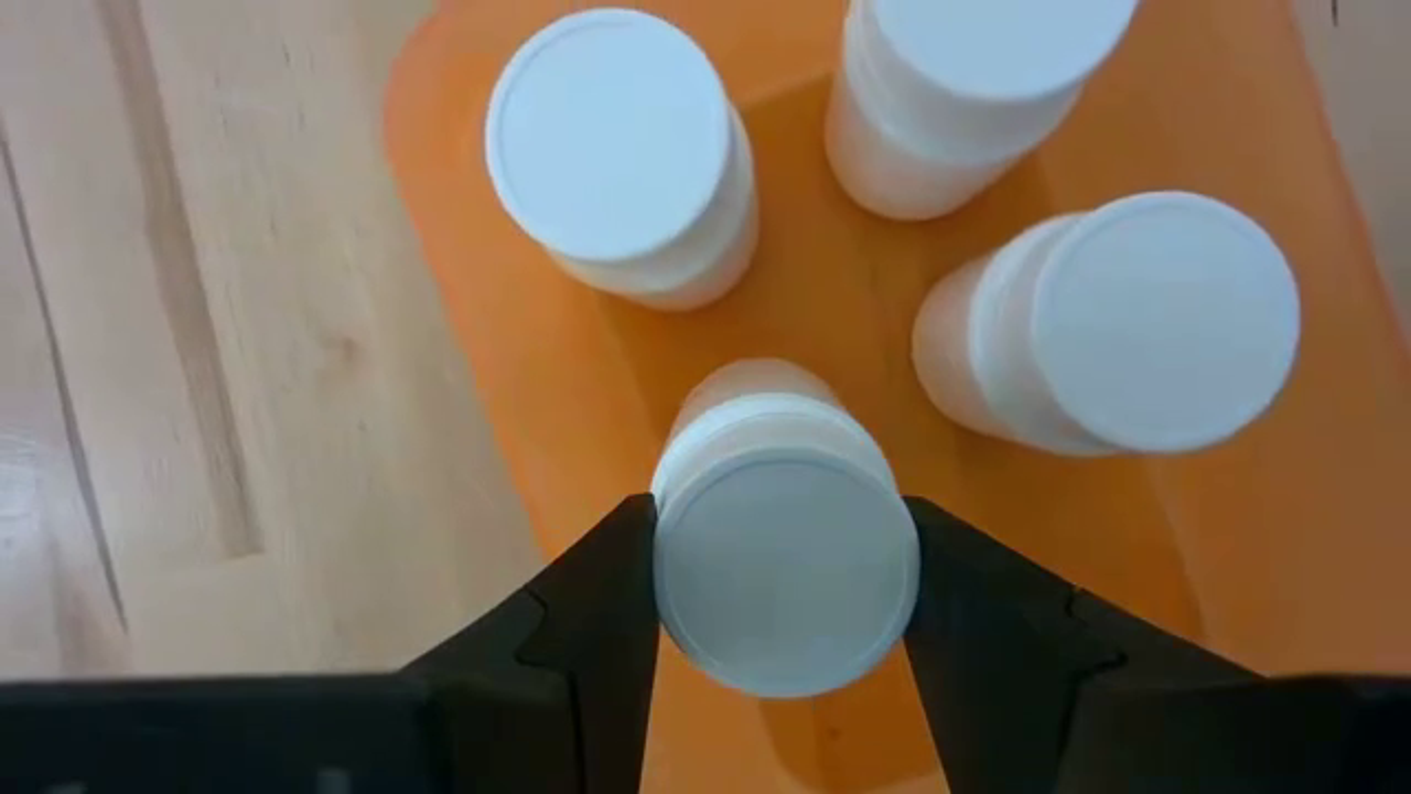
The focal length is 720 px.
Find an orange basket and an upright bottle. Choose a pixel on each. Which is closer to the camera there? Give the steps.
Orange basket: pixel (1235, 530), depth ≈ 16.9 cm
Upright bottle: pixel (785, 552), depth ≈ 9.3 cm
Compare the depths: 9.3 < 16.9
Closer to the camera: upright bottle
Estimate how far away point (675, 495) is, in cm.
9.6
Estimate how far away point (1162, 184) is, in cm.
16.6
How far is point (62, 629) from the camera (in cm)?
19.5
